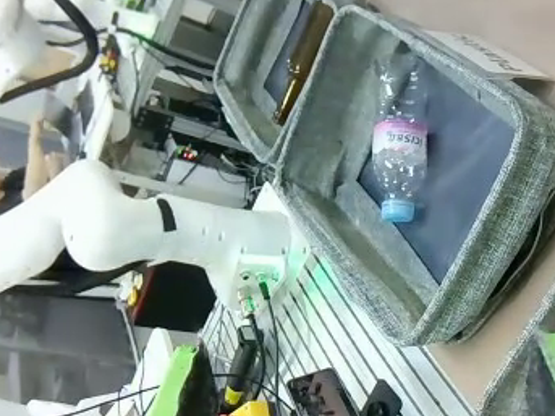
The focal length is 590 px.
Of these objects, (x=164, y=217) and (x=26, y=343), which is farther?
(x=26, y=343)

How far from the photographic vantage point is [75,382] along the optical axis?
160.06 inches

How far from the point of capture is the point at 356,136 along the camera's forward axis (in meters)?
0.67

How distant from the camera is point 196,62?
2.23 metres

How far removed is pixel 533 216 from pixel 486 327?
12.3 cm

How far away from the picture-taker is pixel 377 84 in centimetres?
64.2

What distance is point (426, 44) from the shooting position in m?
0.46

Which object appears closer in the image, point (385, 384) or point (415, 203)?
point (415, 203)

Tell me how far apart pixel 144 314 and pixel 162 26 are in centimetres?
119.1

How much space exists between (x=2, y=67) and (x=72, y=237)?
1.119 ft

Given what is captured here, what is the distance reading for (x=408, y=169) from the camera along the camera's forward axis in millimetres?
595

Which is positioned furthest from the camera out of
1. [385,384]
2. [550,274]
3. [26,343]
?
[26,343]

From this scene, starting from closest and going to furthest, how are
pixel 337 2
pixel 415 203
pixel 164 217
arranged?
pixel 415 203 → pixel 337 2 → pixel 164 217

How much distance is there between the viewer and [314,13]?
0.74 meters

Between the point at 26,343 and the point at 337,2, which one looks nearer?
the point at 337,2

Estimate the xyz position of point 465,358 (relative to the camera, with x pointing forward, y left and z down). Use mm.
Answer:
(489, -163, 134)

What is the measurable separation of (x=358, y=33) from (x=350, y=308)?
44.0cm

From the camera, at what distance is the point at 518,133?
1.203 feet

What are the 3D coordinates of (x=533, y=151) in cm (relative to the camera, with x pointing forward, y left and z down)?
(37.5, -17.4, -3.9)

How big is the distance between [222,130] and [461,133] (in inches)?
82.05

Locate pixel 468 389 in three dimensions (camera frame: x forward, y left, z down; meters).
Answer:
(0.478, -0.164, 0.160)

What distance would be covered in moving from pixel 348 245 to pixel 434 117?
0.16 m

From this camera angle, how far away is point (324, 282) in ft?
3.10
